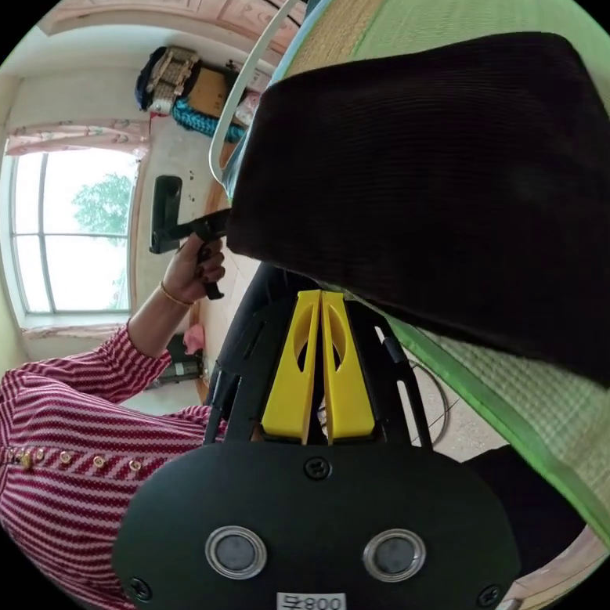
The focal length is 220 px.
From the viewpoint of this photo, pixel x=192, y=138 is 2.3 m away.
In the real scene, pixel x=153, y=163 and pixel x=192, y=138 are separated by 0.6 m, point to point.
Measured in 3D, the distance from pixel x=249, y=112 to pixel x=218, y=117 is 0.4 m.
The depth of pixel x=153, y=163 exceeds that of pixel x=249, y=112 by 0.6 m.
